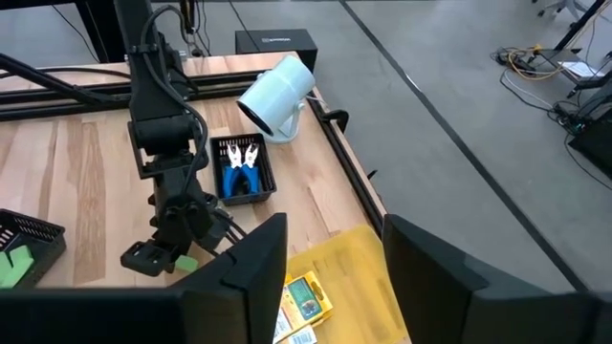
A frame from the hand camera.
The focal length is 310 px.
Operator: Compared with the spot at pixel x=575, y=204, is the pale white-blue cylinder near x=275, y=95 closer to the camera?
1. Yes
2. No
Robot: 1. Yes
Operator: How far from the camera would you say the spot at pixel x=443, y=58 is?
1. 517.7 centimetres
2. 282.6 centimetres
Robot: 2. 282.6 centimetres
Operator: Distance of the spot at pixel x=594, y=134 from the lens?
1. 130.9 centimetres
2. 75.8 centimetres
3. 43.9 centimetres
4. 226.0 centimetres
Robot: 4. 226.0 centimetres
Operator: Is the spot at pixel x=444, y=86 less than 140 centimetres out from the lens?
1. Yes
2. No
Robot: 2. No
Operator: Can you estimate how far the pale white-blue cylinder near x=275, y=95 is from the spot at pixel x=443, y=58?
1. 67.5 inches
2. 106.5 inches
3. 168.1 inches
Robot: 2. 106.5 inches
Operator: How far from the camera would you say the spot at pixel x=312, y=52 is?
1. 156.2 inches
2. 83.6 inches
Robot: 2. 83.6 inches
